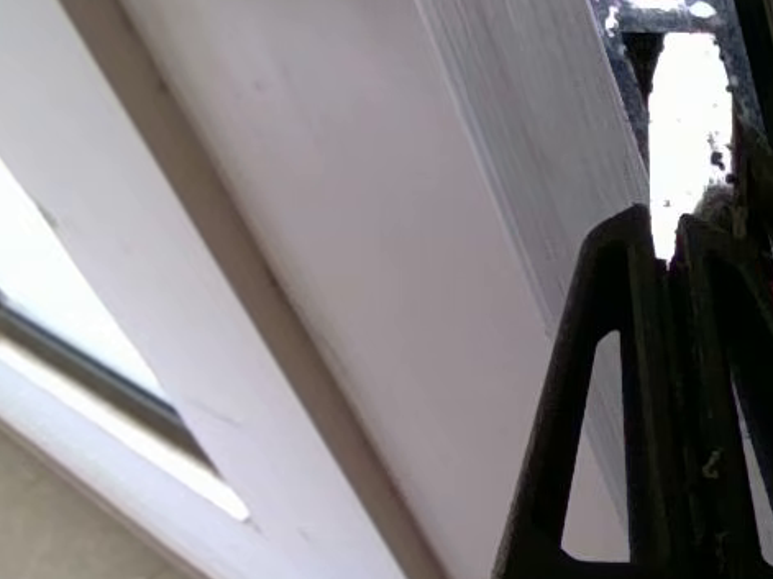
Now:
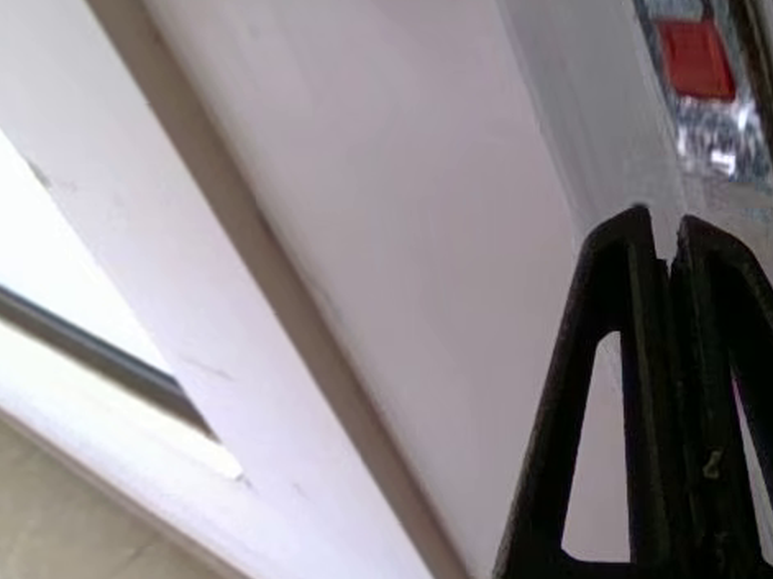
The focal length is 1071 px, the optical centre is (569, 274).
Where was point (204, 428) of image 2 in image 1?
[212, 469]
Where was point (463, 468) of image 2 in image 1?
[472, 530]
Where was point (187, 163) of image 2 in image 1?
[190, 214]
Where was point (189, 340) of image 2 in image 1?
[194, 384]
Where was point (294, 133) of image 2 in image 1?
[299, 190]
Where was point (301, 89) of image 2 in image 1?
[306, 146]
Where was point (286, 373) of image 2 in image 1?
[291, 425]
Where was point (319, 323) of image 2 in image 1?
[325, 378]
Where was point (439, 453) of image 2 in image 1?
[447, 513]
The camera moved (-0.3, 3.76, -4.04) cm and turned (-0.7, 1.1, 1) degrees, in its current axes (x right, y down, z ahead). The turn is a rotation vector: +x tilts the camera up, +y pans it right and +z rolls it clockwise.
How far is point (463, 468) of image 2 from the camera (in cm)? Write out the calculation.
In image 1: (472, 530)
Lens distortion: small
Corrected for the turn = (472, 530) rotated by (0.7, -1.1, -1) degrees = (456, 519)
Parallax in y = 519 - 468 = 51 px
Pixels from centre = 519 - 274 = 245 px
Depth = (focal length * move down - pixels from centre * move ahead) / parallax = (1071 * 3.76 - 245 * (-4.04)) / 51 = (4026.96 - (-989.8)) / 51 = 5016.76 / 51 = 98.4 cm
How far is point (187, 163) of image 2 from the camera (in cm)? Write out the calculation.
In image 1: (190, 214)
Lens distortion: small
Corrected for the turn = (190, 214) rotated by (0.7, -1.1, -1) degrees = (165, 207)
Parallax in y = 207 - 163 = 44 px
Pixels from centre = 207 - 274 = -67 px
Depth = (focal length * move down - pixels from centre * move ahead) / parallax = (1071 * 3.76 - (-67) * (-4.04)) / 44 = (4026.96 - 270.68) / 44 = 3756.28 / 44 = 85.4 cm
